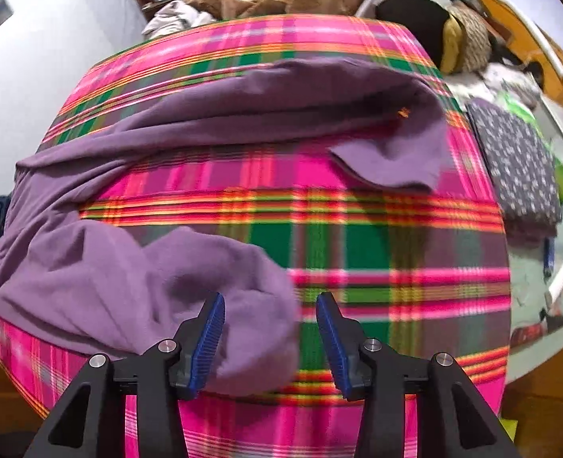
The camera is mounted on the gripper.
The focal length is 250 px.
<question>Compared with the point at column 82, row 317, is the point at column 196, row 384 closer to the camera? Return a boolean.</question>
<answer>true</answer>
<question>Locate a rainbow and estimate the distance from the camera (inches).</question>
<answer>no rainbow in view</answer>
